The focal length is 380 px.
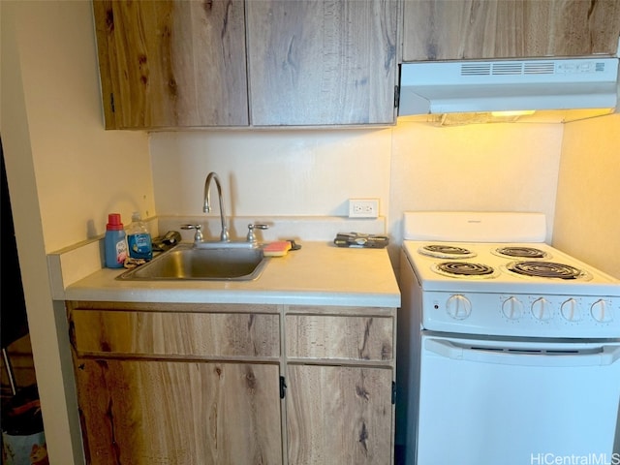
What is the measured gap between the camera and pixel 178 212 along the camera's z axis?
1854 mm

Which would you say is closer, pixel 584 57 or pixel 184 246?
pixel 584 57

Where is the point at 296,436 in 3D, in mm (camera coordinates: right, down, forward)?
(-42, 655, 1229)

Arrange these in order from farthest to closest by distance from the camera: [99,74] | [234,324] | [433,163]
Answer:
[433,163]
[99,74]
[234,324]

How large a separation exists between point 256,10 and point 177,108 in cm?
44

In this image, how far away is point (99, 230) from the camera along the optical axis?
144 cm

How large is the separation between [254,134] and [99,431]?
1299mm

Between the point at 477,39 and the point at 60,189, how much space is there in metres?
1.45

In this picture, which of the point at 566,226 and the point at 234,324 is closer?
the point at 234,324

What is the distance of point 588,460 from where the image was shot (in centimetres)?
116

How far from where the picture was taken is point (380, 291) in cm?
116

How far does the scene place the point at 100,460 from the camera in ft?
4.33

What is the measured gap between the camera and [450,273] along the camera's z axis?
1.23 meters

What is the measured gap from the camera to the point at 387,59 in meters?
1.32

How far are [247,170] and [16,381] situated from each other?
1658 millimetres

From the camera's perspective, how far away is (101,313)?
4.00 feet

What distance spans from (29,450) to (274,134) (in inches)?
63.2

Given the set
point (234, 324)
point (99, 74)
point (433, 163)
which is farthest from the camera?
point (433, 163)

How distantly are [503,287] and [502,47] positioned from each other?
792mm

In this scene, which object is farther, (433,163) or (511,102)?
(433,163)

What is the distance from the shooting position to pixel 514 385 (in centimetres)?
113

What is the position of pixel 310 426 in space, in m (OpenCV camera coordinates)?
(0.00, 0.62, 1.22)

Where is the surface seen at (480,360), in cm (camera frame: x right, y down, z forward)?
(50, 38, 112)
